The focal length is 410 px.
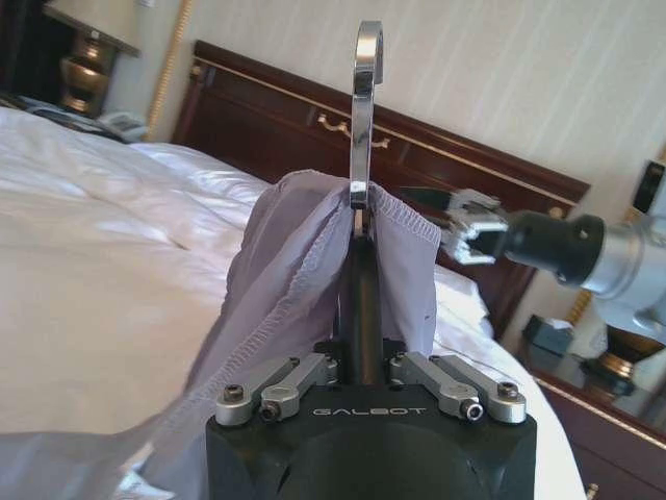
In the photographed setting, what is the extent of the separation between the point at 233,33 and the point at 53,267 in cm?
189.5

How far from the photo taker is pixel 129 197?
102.8cm

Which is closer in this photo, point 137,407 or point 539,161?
point 137,407

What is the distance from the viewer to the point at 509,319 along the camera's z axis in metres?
1.68

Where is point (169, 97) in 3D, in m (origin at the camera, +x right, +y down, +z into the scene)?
(-0.930, -0.882, 2.279)

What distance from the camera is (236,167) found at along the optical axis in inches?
82.91

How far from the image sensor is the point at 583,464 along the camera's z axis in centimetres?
122.5

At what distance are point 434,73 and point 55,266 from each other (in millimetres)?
1659

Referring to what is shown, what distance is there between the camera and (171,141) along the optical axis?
2211 millimetres

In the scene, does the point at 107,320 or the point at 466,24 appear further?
the point at 466,24

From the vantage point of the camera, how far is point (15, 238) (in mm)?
661

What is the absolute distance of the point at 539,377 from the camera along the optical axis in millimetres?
1227

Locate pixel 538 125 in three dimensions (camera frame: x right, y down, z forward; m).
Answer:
(0.827, -0.527, 1.658)

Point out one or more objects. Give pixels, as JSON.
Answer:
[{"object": "hanger", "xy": [364, 135]}]

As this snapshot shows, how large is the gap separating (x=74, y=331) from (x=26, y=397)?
124mm

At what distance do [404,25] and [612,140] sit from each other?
987 millimetres

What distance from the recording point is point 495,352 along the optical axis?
3.103 feet

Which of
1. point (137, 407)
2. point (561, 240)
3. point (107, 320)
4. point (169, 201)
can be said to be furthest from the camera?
point (169, 201)
